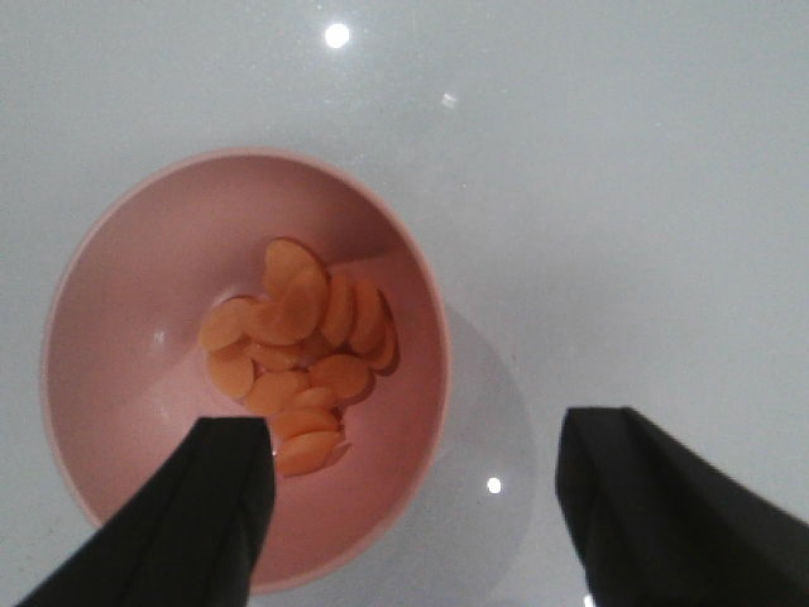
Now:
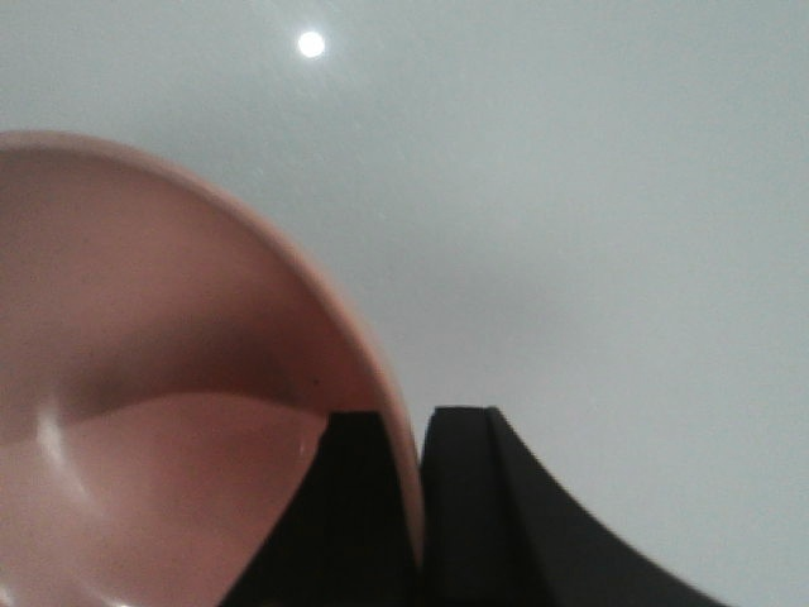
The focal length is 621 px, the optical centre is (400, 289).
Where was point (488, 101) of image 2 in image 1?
out of view
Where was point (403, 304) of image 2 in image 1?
[390, 140]
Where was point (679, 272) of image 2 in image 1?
[655, 28]
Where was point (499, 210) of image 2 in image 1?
[461, 26]
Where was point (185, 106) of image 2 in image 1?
[157, 26]
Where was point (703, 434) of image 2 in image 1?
[716, 177]
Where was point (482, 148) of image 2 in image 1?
out of view
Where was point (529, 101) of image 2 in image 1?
out of view
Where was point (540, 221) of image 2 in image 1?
[503, 24]
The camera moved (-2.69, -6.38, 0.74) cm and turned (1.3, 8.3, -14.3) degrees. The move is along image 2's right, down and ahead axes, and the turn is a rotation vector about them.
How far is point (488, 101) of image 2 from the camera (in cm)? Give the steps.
Same point in image 1: out of view, so can't triangulate
Estimated depth ≈ 25.8 cm
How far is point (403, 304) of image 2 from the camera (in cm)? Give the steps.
Same point in image 1: (390, 140)
Lens distortion: small
Without the rotation = (390, 140) rotated by (-1.3, -8.3, 14.3) degrees = (336, 144)
Shift in y = 144 - 304 = -160 px
Pixels from centre = 144 - 289 = -145 px
Depth = (focal length * move down - pixels from centre * move ahead) / shift = (621 * (-6.38) - (-145) * 0.74) / (-160) = (-3961.98 - (-107.3)) / (-160) = -3854.68 / (-160) = 24.1 cm
